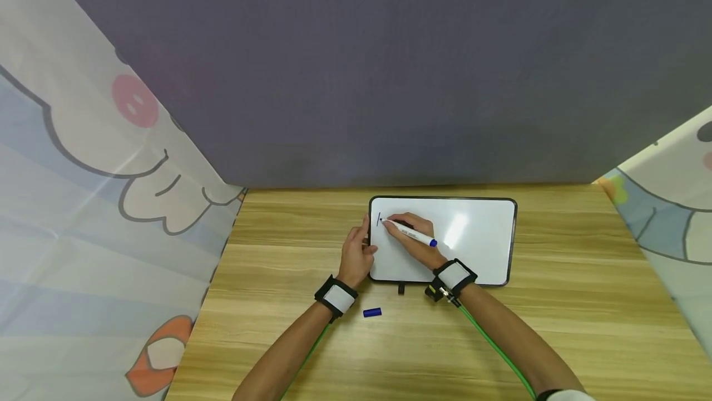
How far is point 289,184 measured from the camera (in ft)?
2.293

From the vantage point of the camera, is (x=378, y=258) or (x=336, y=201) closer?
(x=378, y=258)

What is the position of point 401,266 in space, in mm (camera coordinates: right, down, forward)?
(92, 158, 539)

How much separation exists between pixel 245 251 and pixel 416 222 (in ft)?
1.407

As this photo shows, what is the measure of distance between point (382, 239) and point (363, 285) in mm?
120

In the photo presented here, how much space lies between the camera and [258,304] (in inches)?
21.67

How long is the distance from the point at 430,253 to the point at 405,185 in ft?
0.910

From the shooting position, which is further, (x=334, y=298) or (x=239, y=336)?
(x=239, y=336)

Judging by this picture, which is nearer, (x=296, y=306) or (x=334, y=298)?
(x=334, y=298)

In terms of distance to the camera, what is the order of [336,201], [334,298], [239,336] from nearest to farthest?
[334,298], [239,336], [336,201]

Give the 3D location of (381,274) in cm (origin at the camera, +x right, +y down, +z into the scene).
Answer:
(5.0, 17.7, 53.9)

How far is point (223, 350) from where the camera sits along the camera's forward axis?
0.511 meters

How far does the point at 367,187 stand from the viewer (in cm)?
69.2

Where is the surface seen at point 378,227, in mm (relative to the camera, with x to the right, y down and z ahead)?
(44, 65, 540)

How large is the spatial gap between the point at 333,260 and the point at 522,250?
0.450 meters

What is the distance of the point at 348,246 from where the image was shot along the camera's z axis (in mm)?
484

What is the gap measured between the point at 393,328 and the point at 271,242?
1.176 ft

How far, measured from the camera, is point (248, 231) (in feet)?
2.150

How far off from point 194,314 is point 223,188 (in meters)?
0.316

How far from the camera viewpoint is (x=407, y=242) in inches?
18.62

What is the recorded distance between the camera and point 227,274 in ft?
1.933

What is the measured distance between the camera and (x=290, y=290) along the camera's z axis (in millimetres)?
564

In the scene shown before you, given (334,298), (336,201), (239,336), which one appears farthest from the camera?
(336,201)
